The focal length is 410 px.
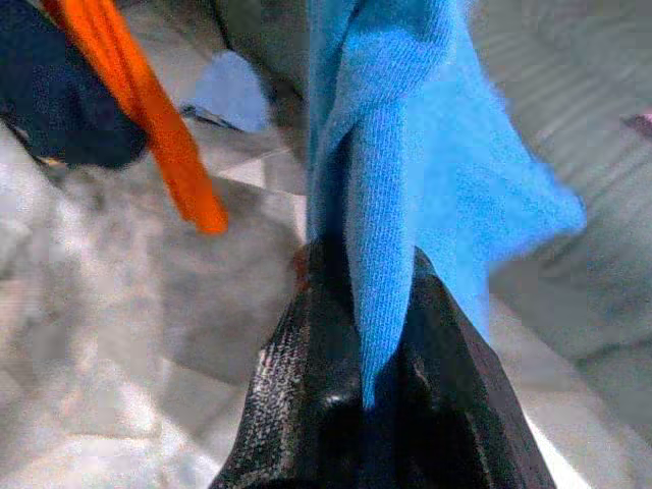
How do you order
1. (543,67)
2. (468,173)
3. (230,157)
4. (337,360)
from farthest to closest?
1. (230,157)
2. (543,67)
3. (468,173)
4. (337,360)

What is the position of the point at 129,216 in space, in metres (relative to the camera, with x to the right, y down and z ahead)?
(-0.457, -0.056, 0.959)

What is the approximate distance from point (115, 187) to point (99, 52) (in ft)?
2.036

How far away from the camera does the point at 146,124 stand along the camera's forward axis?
0.521m

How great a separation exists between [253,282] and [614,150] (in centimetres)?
65.1

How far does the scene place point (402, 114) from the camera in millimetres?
72

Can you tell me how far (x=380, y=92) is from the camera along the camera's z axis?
72 mm

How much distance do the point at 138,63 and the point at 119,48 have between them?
0.077 ft

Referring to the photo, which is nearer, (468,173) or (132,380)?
(468,173)

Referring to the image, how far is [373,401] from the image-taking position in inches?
2.52

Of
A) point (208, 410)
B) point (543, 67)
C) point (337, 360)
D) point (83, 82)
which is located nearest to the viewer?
point (337, 360)

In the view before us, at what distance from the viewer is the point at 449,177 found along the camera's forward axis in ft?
0.389

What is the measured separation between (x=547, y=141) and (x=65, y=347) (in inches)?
35.79

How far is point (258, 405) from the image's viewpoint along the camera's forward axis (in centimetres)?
5.7

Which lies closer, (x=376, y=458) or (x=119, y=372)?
(x=376, y=458)

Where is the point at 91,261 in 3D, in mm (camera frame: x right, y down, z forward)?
(-515, 46, 901)

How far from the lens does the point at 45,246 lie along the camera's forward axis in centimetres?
93.0

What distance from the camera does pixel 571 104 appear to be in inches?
20.33

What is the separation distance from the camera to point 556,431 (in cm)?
71.9

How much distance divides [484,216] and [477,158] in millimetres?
22

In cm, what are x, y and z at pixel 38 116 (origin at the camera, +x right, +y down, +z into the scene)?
(-31.6, -13.6, 45.2)

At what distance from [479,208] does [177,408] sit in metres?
0.768

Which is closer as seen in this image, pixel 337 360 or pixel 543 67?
pixel 337 360
